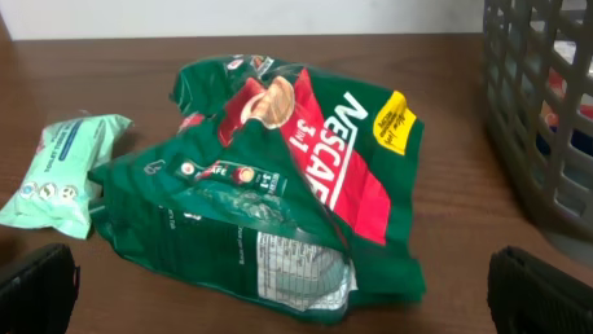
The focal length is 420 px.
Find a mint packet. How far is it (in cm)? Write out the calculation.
Location: (48, 203)
Edge pixels: (39, 227), (82, 118)
Size in the image = sqrt((82 - 39)**2 + (227 - 118)**2) = 117 px
True size ~ 9.7 cm
Depth = focal length * true size / size in the image = 420 * 9.7 / 117 = 34.8 cm
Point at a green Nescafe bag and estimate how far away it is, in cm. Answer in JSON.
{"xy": [258, 209], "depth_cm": 23.3}
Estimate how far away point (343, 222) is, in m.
0.27
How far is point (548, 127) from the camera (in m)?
0.25
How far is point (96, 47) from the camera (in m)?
0.64
